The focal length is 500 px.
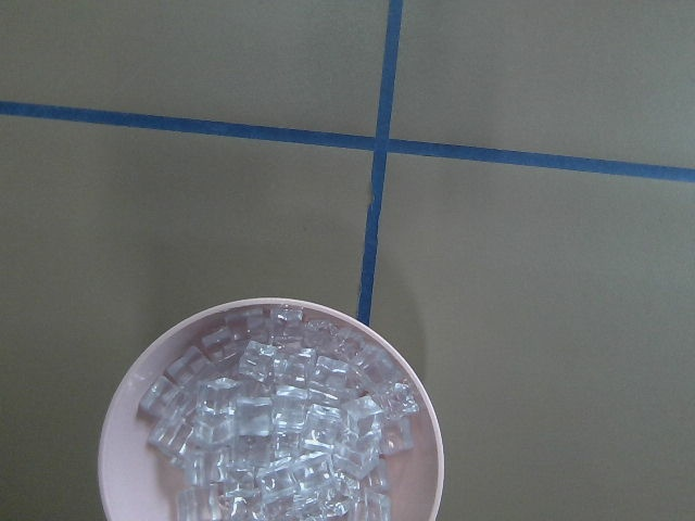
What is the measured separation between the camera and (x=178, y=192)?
0.382 metres

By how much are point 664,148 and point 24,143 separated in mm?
489

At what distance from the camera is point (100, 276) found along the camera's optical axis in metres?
0.384

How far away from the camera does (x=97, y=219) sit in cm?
38.2

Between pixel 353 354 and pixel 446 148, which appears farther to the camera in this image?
pixel 446 148

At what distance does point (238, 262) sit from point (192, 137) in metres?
0.101

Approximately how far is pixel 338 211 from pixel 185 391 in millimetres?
169

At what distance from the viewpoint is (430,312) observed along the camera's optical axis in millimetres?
390

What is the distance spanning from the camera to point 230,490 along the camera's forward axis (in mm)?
337

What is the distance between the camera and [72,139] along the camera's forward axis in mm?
378

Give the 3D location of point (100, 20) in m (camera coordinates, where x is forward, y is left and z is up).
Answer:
(0.373, 0.185, 0.178)

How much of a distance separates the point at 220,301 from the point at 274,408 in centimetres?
10.2

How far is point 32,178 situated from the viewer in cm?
37.9

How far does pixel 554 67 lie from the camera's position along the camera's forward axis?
0.380 metres

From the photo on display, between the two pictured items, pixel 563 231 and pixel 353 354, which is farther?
pixel 563 231

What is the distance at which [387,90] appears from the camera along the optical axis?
38.0cm

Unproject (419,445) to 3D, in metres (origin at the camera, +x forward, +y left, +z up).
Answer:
(0.326, -0.047, -0.122)

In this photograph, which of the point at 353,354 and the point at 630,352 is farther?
the point at 630,352

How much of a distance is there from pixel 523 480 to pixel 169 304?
1.025ft

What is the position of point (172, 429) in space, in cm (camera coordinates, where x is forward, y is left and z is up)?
(33.7, 11.8, -11.5)

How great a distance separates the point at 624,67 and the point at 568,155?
0.259 feet
